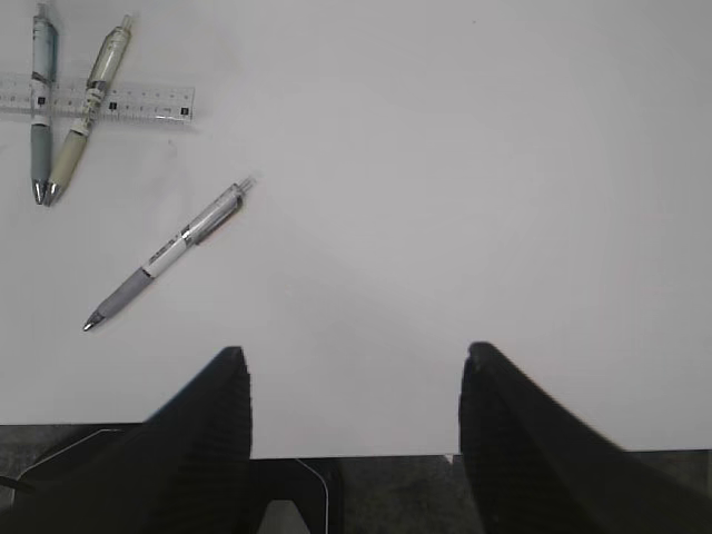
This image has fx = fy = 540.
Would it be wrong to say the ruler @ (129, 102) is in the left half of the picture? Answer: no
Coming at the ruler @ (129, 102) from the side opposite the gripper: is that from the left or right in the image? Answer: left
